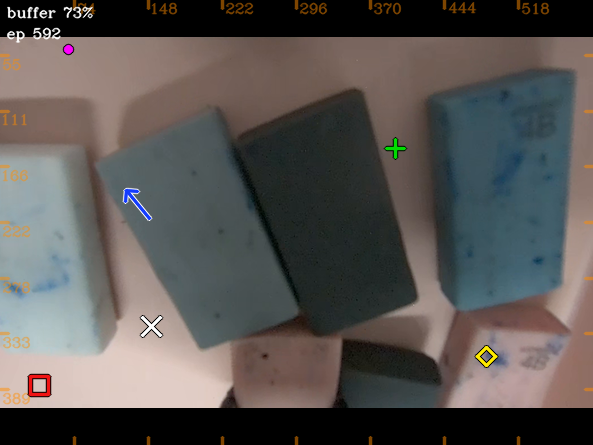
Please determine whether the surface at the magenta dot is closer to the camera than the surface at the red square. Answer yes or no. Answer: yes
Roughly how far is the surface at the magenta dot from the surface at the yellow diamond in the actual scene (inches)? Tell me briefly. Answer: Estimated: 4.5 inches.
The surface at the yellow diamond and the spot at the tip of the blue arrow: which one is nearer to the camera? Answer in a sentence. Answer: Pretty sure it's the spot at the tip of the blue arrow.
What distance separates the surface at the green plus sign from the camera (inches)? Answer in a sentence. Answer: I'd say 3.3 inches.
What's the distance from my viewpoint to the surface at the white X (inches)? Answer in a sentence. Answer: I'd say 4.0 inches.
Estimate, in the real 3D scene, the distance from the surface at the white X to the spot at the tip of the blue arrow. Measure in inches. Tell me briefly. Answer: About 1.7 inches, straight-line.
